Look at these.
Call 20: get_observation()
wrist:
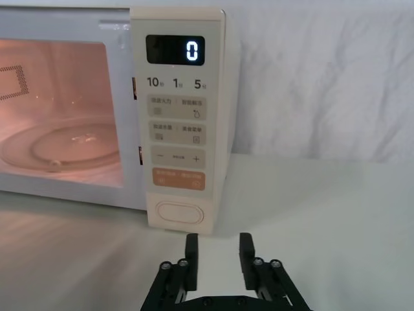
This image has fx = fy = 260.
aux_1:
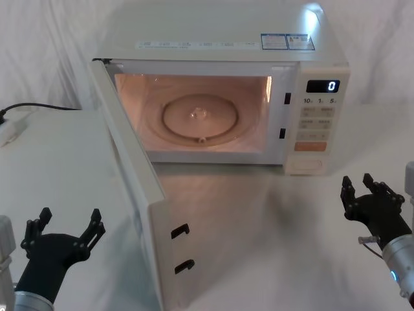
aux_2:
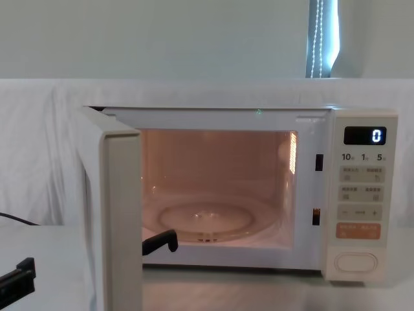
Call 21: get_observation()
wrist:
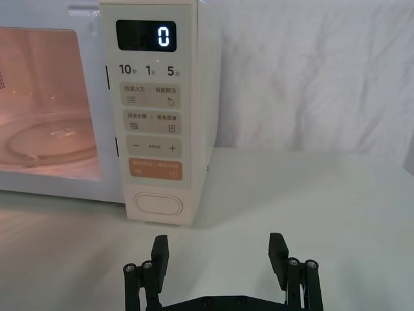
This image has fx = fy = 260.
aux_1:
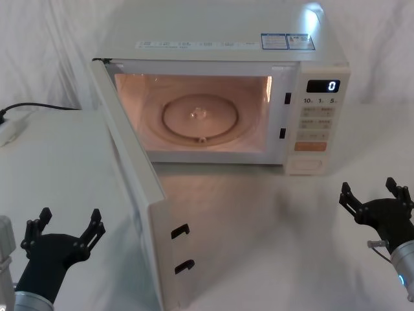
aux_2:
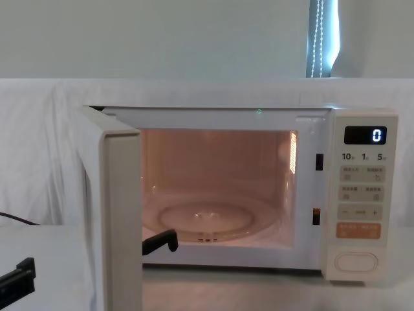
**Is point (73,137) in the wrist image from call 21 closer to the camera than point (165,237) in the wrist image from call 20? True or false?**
False

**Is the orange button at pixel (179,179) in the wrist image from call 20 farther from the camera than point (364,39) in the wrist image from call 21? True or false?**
False

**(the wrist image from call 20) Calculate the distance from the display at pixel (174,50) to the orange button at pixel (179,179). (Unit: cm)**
12.9

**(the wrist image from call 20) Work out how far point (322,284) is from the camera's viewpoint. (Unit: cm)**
26.6

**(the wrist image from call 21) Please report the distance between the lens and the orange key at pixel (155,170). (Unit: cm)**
27.3

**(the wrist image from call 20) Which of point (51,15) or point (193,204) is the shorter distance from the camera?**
point (51,15)

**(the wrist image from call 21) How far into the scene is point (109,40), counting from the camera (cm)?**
22.1

